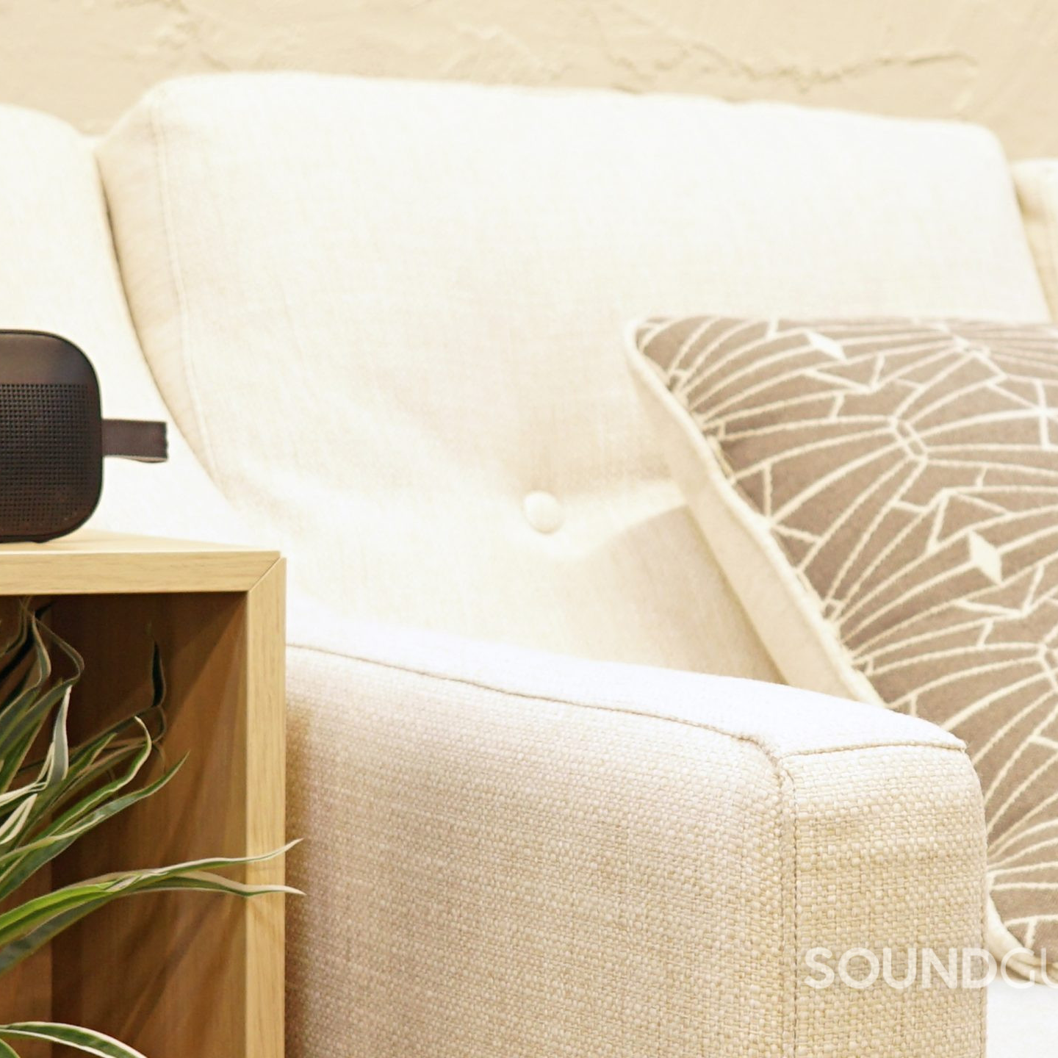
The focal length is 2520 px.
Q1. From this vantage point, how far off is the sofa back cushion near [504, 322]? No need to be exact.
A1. 60 in.

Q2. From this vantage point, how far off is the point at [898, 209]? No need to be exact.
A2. 65 in.

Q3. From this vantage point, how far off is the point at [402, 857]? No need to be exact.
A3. 43 in.

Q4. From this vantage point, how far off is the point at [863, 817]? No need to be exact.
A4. 37 in.

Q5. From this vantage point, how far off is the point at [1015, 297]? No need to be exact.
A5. 66 in.

